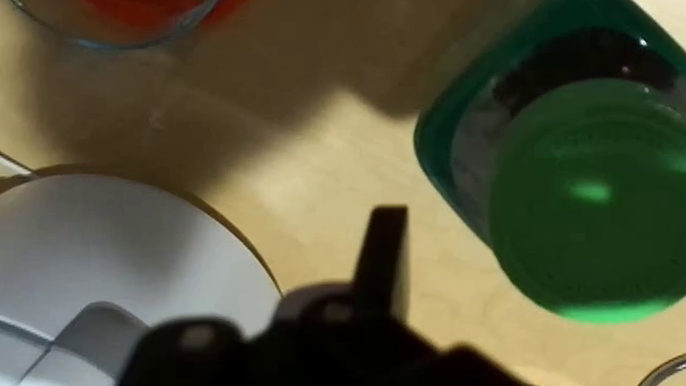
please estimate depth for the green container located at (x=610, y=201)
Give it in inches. 6.6
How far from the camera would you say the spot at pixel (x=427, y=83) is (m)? 0.536
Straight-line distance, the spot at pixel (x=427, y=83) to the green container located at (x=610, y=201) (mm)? 376
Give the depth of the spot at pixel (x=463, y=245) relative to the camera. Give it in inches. 22.6
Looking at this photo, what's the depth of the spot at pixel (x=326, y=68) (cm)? 54.5
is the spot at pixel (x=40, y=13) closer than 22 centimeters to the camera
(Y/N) N.
